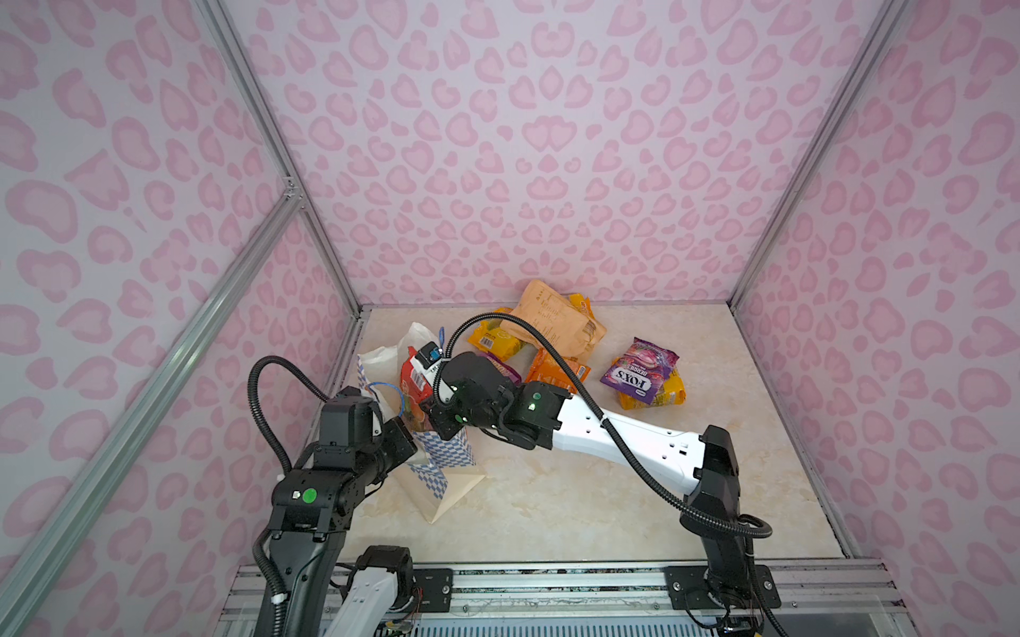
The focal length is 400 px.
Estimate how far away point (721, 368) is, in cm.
108.1
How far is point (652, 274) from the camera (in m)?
1.195
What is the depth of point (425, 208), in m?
1.013
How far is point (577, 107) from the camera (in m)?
0.848
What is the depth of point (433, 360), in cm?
60.4
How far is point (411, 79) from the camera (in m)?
0.808
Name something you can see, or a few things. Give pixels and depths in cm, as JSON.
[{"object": "aluminium frame strut", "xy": [268, 233], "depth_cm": 81.8}, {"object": "yellow orange snack behind pouch", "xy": [577, 297], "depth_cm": 119.8}]
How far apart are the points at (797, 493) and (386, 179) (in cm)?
117.6
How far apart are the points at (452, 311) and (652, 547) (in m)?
0.812
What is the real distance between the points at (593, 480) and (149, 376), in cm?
81.4
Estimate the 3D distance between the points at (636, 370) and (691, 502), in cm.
53.0
